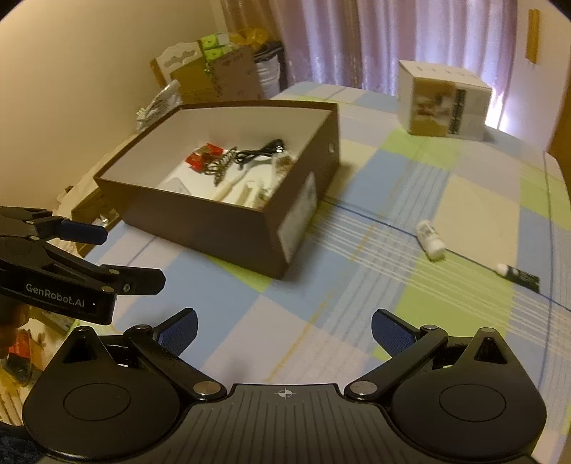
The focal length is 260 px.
Distance between the spot at [281, 45] and the small white bottle at [431, 239] please
166.2 cm
distance camera the small white bottle at [431, 239]
29.9 cm
Please verify whether the lens is less than 90 cm from the spot at [399, 179].
Yes
Can you measure the spot at [394, 149] to the spot at [399, 179]?
9.2 cm
What's the distance from my viewpoint to the spot at [394, 149]?
45.4 cm
What depth would a depth sensor at the camera report for the spot at [273, 76]?
141.4 cm
Estimate how far from the lens the spot at [197, 152] is.
49.5 cm
